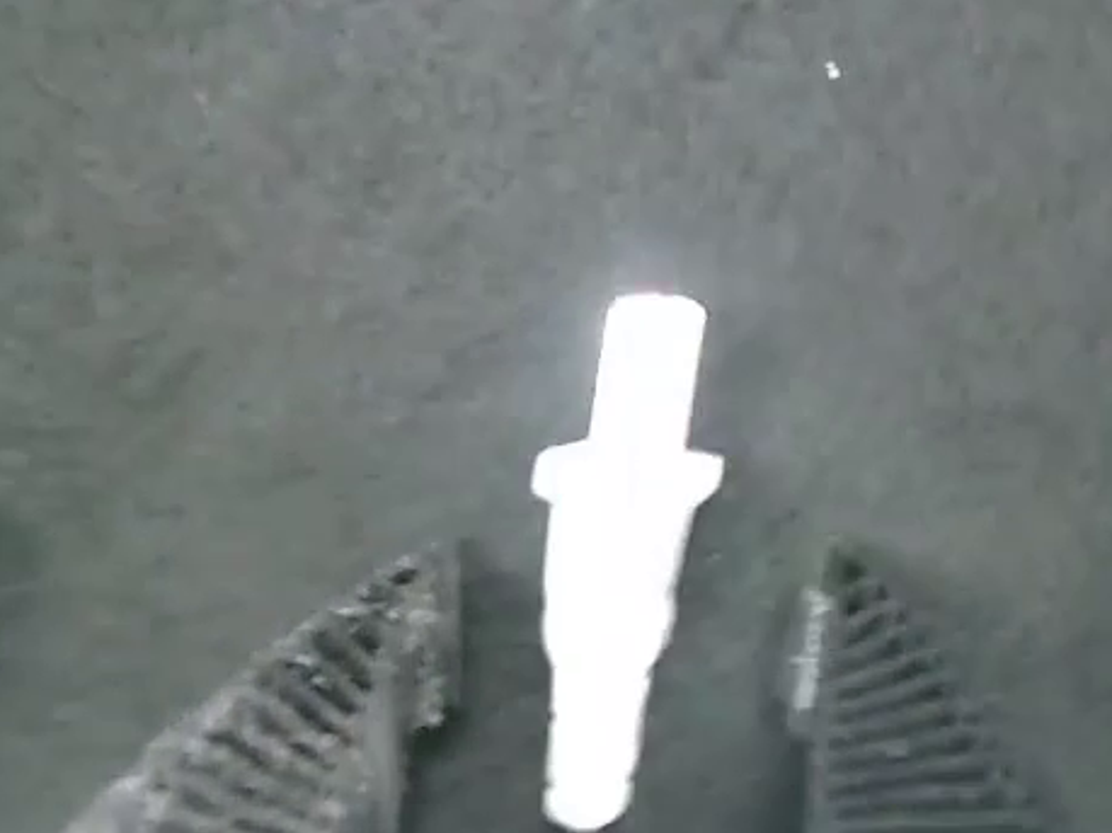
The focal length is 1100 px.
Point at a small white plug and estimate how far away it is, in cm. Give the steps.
Location: (618, 541)
Endpoints: (545, 760), (678, 296)
Apparent span = √((678 - 545)² + (760 - 296)²) = 483 px
Real span ≈ 5.3 cm
Distance = focal length · real span / apparent span = 1100 · 5.3 / 483 = 12.1 cm
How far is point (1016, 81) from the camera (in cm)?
12.7
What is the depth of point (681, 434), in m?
0.116
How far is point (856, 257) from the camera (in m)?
0.125
